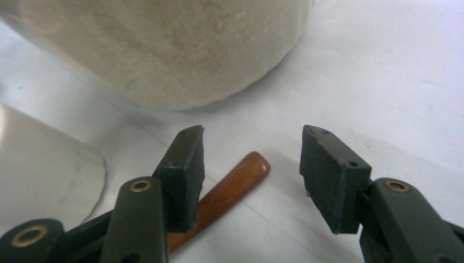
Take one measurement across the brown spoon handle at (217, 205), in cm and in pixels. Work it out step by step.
Actual size ≈ 1.4 cm
Endpoints: (207, 194), (224, 213)
Size in the image = √((224 - 207)² + (213 - 194)²) = 25 px
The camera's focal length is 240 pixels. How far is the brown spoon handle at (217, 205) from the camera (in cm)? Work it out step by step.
Depth = focal length · actual size / size in the image = 240 · 1.4 / 25 = 13.4 cm
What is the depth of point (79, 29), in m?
0.086
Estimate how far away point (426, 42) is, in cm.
14.0
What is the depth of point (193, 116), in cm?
16.5
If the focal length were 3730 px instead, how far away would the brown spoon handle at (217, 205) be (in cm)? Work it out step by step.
Depth = focal length · actual size / size in the image = 3730 · 1.4 / 25 = 208.9 cm
